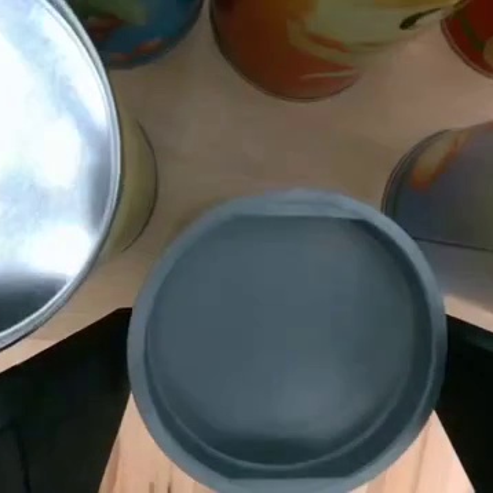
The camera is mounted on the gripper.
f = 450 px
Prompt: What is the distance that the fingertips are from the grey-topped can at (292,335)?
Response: 1.0 centimeters

